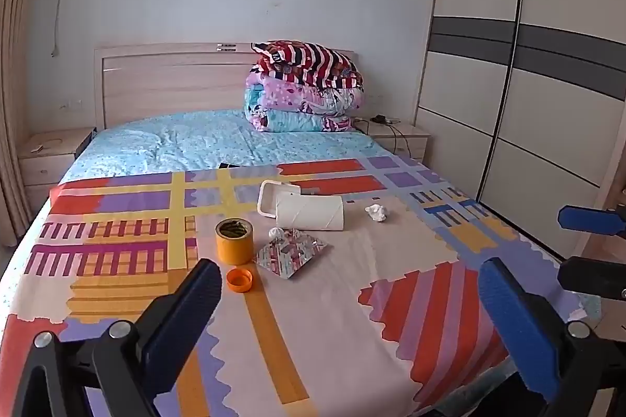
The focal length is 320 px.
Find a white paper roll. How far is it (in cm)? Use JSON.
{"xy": [312, 213], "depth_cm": 40.6}
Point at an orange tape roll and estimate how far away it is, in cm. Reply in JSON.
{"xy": [234, 232], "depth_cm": 34.3}
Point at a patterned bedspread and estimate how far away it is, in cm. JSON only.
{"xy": [309, 364], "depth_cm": 23.0}
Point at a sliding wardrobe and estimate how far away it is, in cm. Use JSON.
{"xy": [531, 67], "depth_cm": 147.8}
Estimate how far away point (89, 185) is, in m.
0.397
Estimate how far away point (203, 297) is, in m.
0.087
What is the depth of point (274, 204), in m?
0.431
